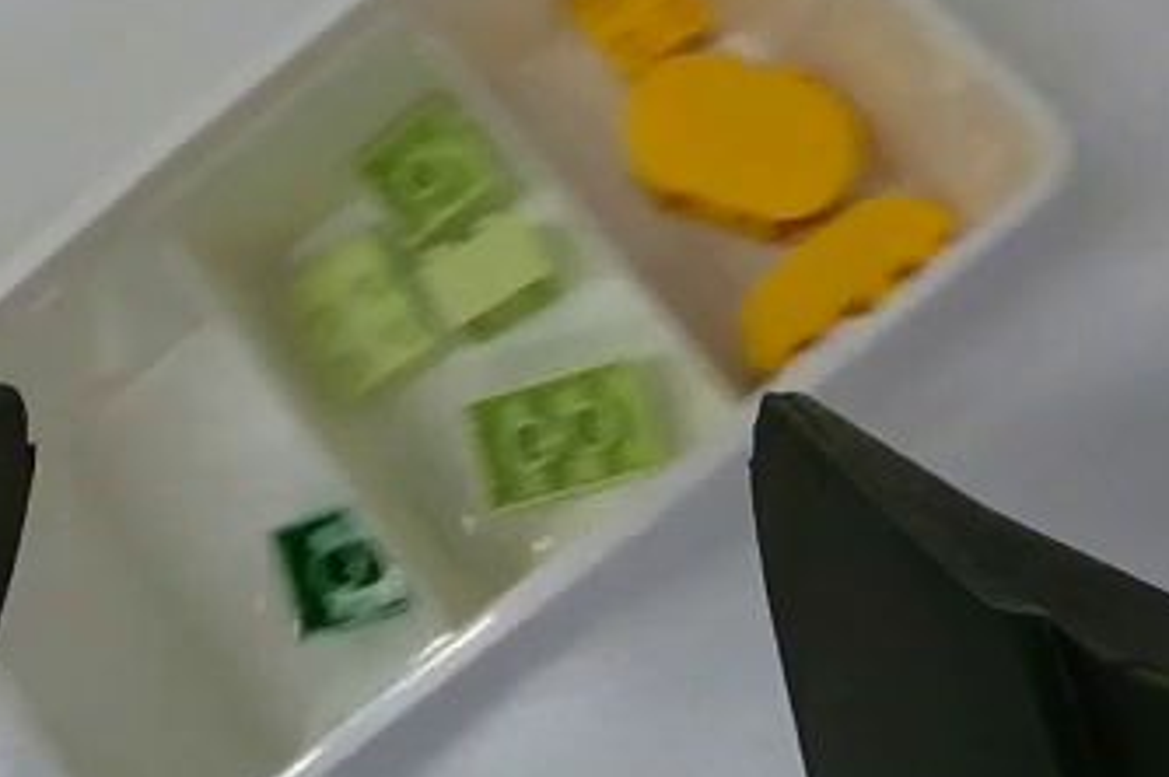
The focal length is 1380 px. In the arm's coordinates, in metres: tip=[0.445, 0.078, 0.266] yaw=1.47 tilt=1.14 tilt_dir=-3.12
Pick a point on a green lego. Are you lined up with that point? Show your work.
Green lego: at (572, 432)
Where the gripper would land if lowered straight down: (596, 510)
Gap right in the image ≈ -0.016 m
Gap up in the image ≈ 0.025 m
Image right, in the arm's axes = (cos(yaw), sin(yaw)) = (cos(1.47), sin(1.47)) = (0.101, 0.995)
Image up, in the arm's axes = (-sin(yaw), cos(yaw)) = (-0.995, 0.101)
Move = gap right × image right + gap up × image up = -0.016 × (0.101, 0.995) + 0.025 × (-0.995, 0.101) = (-0.026, -0.013) m
Goal = tip + move = (0.445, 0.078) + (-0.026, -0.013) = (0.419, 0.065) m
Length of the move = √((-0.026)² + (-0.013)²) = 0.029 m
Lined up (within 0.02 m)? 0.029 ≥ 0.02, so no
